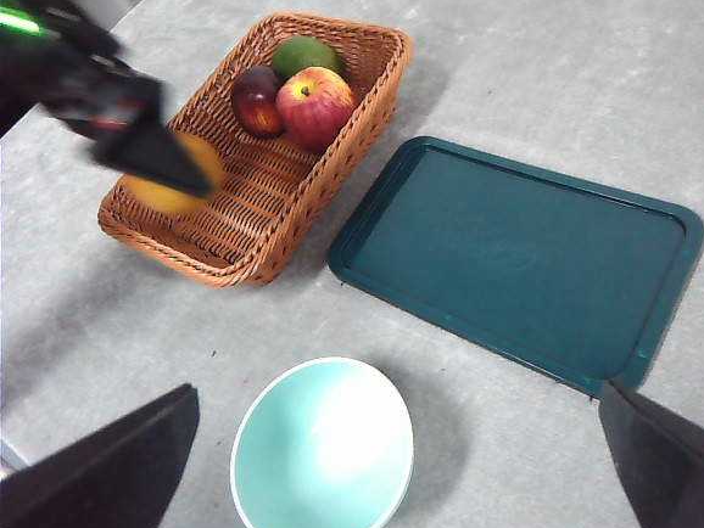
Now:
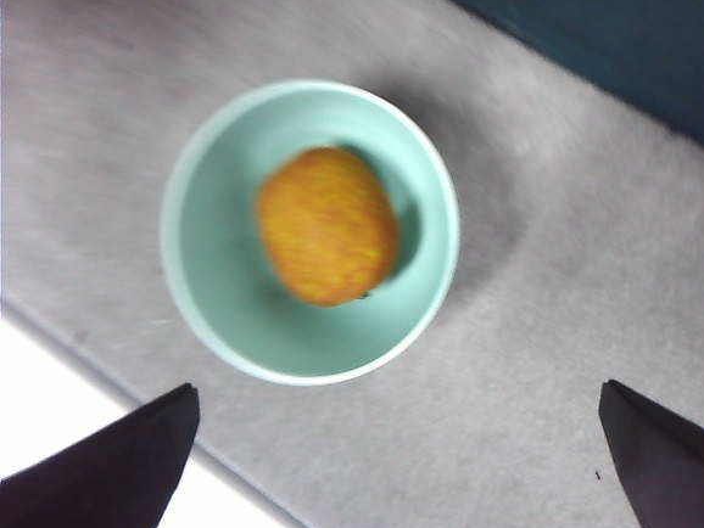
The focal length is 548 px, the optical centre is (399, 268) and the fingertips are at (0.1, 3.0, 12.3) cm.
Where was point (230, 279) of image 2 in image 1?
[266, 492]
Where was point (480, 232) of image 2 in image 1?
[440, 458]
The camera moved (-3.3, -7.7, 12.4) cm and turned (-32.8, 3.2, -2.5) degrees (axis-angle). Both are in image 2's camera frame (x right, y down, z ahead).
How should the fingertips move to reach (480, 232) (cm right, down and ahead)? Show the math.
In image 1: (440, 458)
Lens distortion: small
Corrected for the turn = (440, 458) rotated by (32.8, -3.2, 2.5) degrees = (407, 135)
Disparity in y = 135 − 232 = -97 px
Pixels from centre = 135 − 268 = -133 px
Depth = (focal length × move down − pixels from centre × move ahead) / disparity = (548 × (-7.7) − (-133) × 12.4) / (-97) = (-4219.6 − (-1649.2)) / (-97) = -2570.4 / (-97) = 26.5 cm
Right of the camera = (x − centre x) × depth / focal length = (480 − 399) × 26.5 / 548 = 3.9 cm
Down from the camera = (y − centre y) × depth / focal length = (232 − 268) × 26.5 / 548 = -1.7 cm
Offset = (right, down, depth) − fingertips = (3.9, -1.7, 26.5) − (0.1, 3.0, 12.3) = (3.8, -4.7, 14.2) cm
Between the fingers? no
